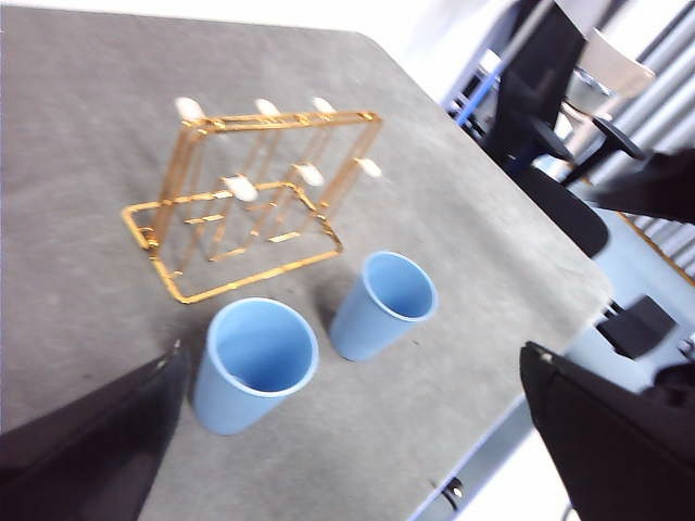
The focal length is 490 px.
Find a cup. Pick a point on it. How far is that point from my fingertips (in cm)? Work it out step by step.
Where the fingertips would meet: at (355, 360), depth ≈ 13.3 cm
Cup: at (262, 350), depth ≈ 42.9 cm
Forward = object depth - fingertip depth = 42.9 - 13.3 = 29.6 cm
Right of the fingertips ≈ -8.1 cm
Down from the fingertips ≈ 5.1 cm
Distance = √(forward² + right² + down²) = √(29.6² + (-8.1)² + 5.1²) = 31.1 cm
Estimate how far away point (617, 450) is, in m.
0.093
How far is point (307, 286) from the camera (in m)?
0.572
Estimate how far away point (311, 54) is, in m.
0.929
